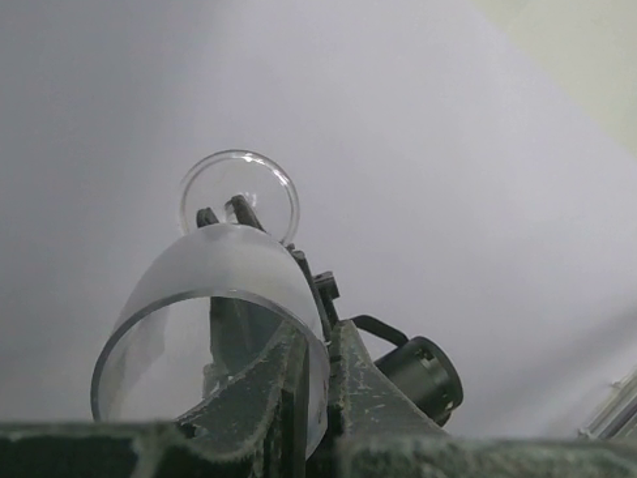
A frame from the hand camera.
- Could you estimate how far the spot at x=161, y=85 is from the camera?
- Roughly 29.8 in
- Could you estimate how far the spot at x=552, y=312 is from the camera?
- Roughly 29.5 in
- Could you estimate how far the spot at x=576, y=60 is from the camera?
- Roughly 35.0 in
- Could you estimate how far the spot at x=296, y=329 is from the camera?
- Roughly 5.3 in
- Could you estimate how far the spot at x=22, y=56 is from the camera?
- Roughly 29.8 in
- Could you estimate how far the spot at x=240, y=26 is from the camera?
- Roughly 29.9 in
